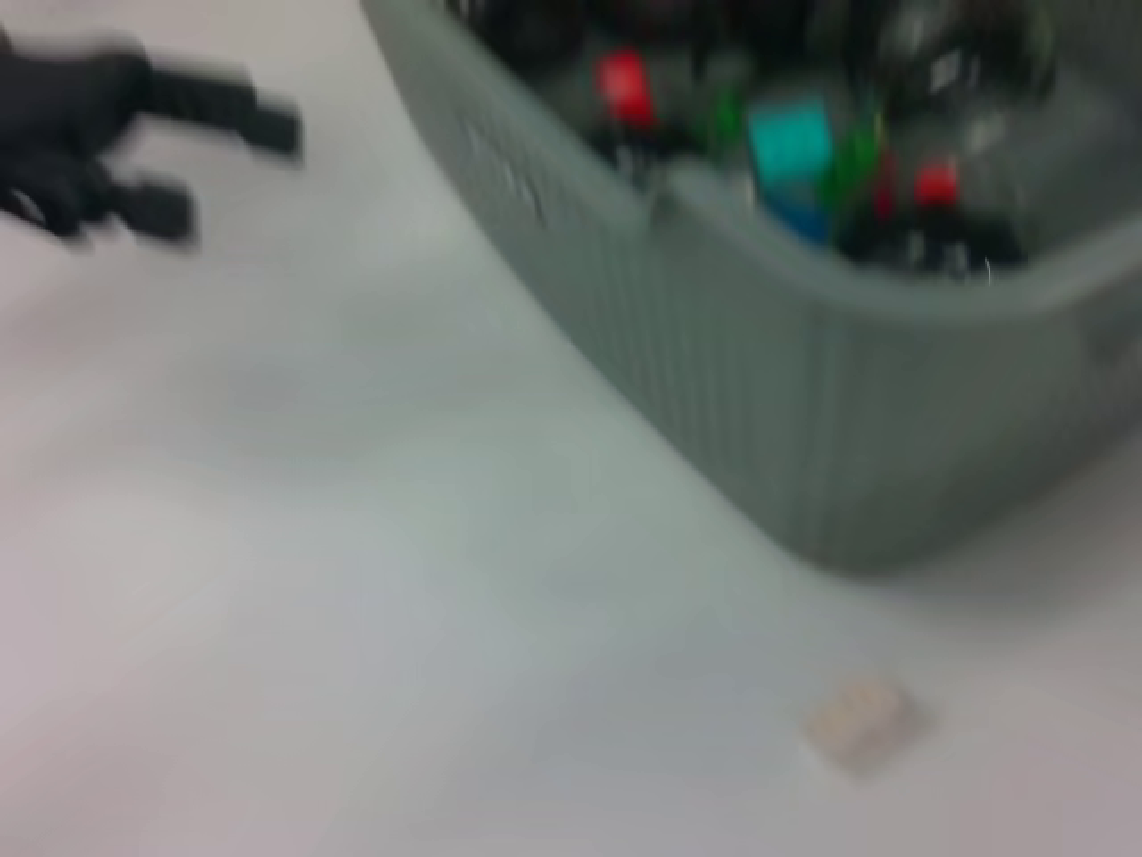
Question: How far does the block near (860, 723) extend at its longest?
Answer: 3.7 cm.

